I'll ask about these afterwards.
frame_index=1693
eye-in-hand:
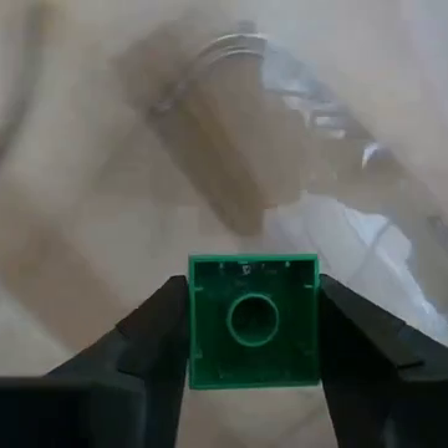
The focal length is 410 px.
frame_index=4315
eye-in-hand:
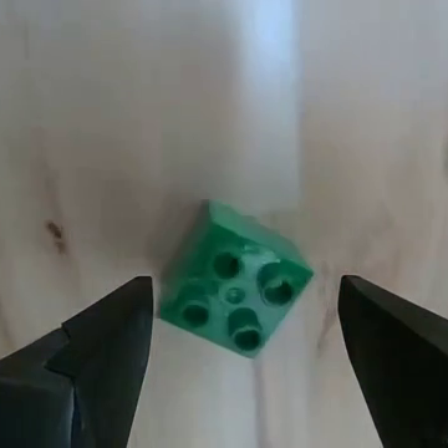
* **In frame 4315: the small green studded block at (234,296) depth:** 11.1 cm.
